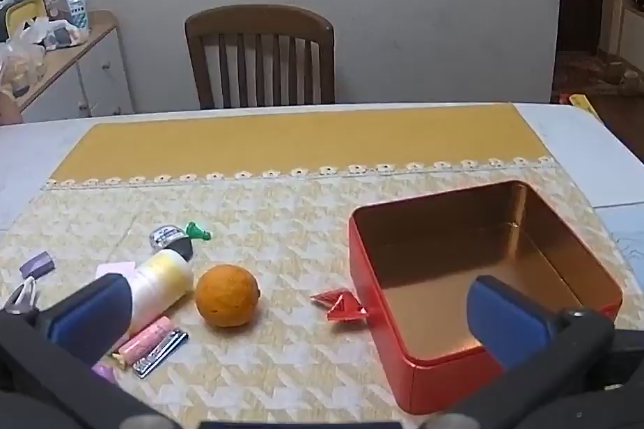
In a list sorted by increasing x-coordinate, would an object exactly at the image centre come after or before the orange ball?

after

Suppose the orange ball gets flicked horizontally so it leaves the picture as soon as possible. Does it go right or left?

left

